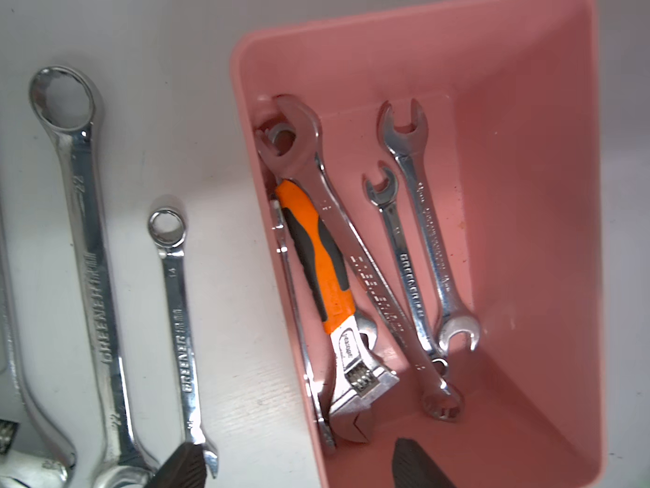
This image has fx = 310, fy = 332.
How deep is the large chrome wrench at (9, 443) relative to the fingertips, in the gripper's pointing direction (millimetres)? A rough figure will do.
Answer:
63
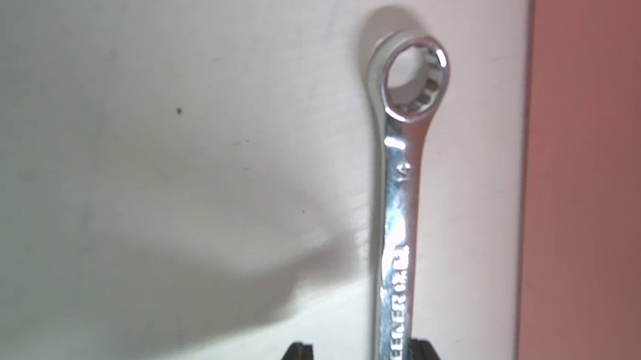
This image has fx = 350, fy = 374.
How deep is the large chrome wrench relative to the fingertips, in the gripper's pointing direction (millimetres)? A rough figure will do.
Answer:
26
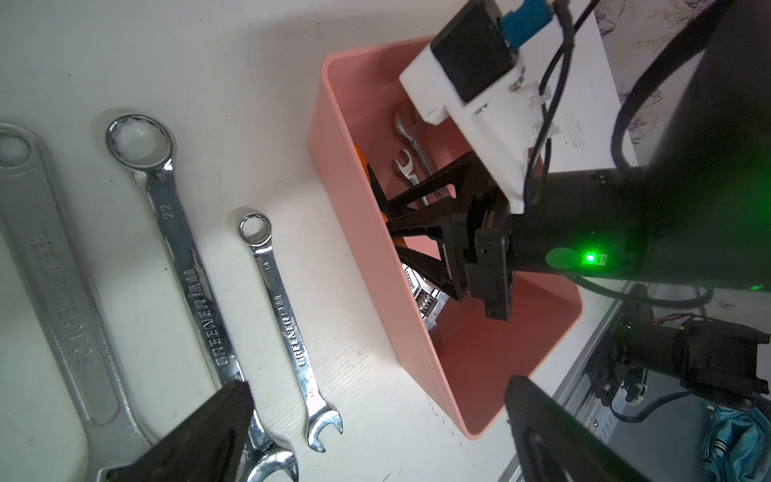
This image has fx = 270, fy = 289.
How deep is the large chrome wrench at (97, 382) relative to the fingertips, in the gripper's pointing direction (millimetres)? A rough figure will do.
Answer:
38
